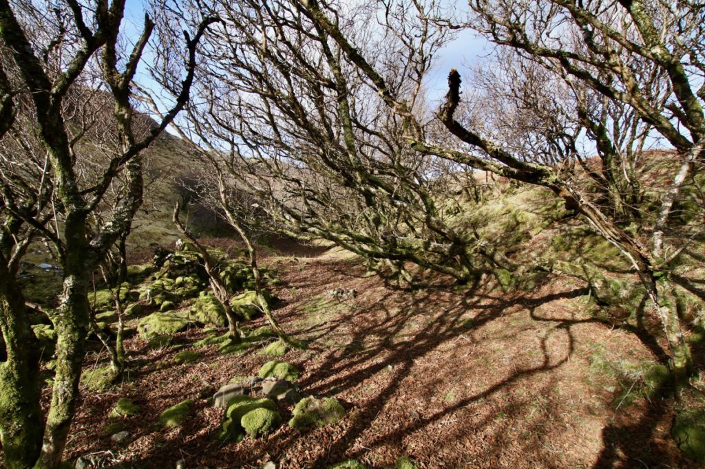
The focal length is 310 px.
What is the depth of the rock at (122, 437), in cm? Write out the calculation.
Opposite edges: (111, 440), (131, 433)
True span ~ 31.2 cm
Span in the image = sqrt((131 - 111)**2 + (440 - 433)**2) = 21 px
Distance = focal length * true span / span in the image = 310 * 31.2 / 21 = 460.6 cm
